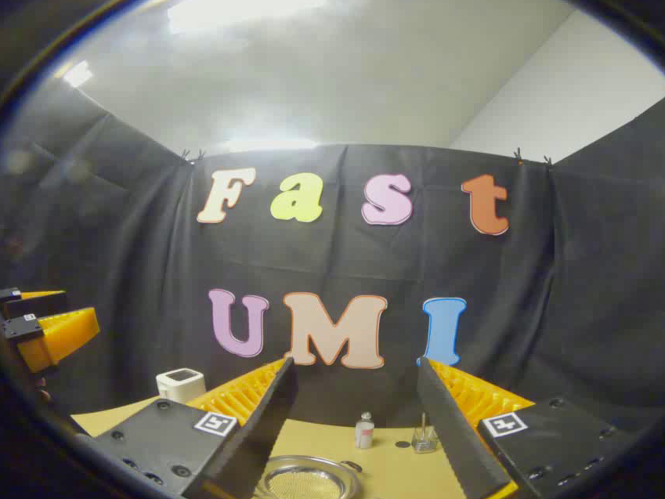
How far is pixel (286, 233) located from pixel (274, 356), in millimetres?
About 522 mm.
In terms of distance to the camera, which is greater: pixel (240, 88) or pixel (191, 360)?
Pixel (240, 88).
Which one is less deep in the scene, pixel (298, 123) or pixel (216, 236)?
Pixel (216, 236).
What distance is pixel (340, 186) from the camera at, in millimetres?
About 932 mm.
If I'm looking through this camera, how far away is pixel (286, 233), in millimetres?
About 918 mm.
